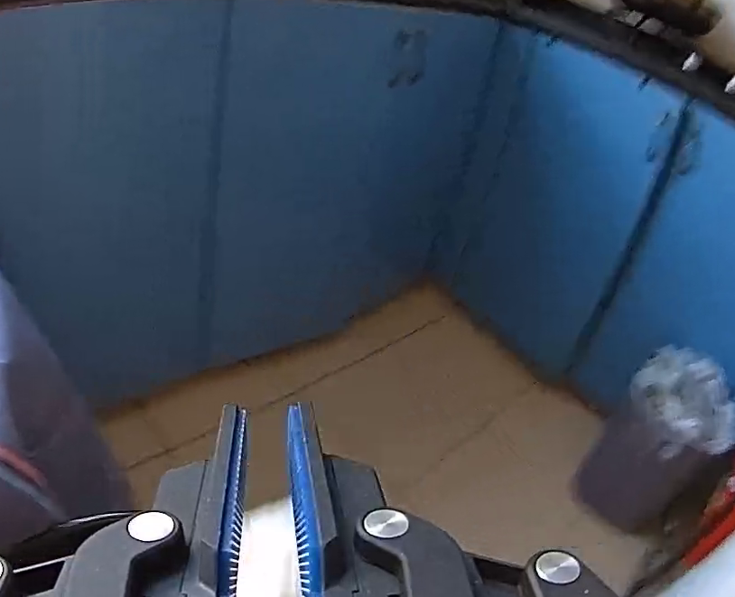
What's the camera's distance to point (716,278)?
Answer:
0.936 metres
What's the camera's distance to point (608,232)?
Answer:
1.070 metres
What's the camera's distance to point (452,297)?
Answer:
1.450 metres
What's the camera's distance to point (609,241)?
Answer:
1.073 metres
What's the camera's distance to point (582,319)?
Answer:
1.172 metres
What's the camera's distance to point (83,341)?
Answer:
0.779 metres
